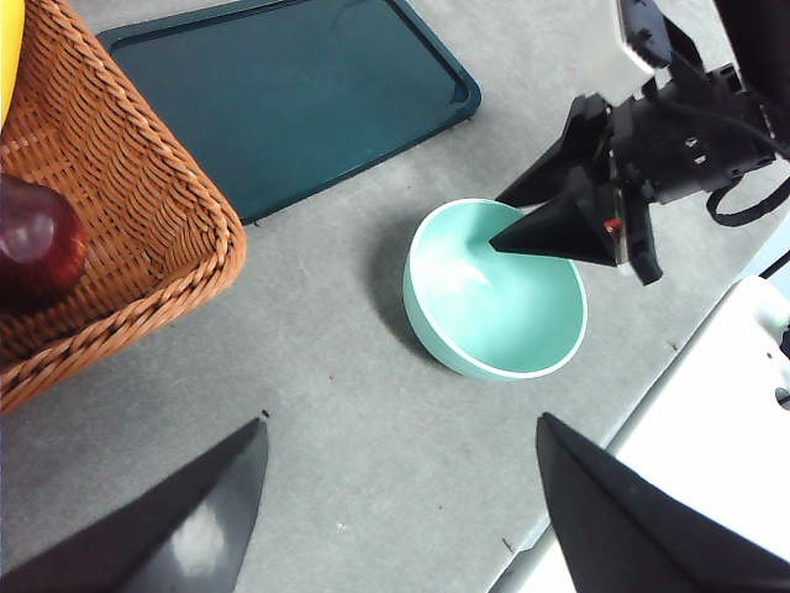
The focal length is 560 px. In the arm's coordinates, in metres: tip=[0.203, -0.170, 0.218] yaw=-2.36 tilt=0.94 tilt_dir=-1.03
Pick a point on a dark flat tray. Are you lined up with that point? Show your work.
Dark flat tray: at (285, 100)
Spot straight below the gripper: (288, 549)
Error right in the picture ~ -0.034 m
Error up in the picture ~ 0.295 m
Picture right, in the arm's axes = (cos(yaw), sin(yaw)) = (cos(-2.36), sin(-2.36)) = (-0.710, -0.704)
Picture up, in the arm's axes = (-sin(yaw), cos(yaw)) = (0.704, -0.710)
Move = error right * picture right + error up * picture up = -0.034 * (-0.710, -0.704) + 0.295 * (0.704, -0.710) = (0.232, -0.186) m
Target = tip + move = (0.203, -0.170) + (0.232, -0.186) = (0.435, -0.356) m
Distance to move = sqrt(0.232**2 + (-0.186)**2) = 0.297 m
Lined up (within 0.02 m)? 0.297 >= 0.02, so no
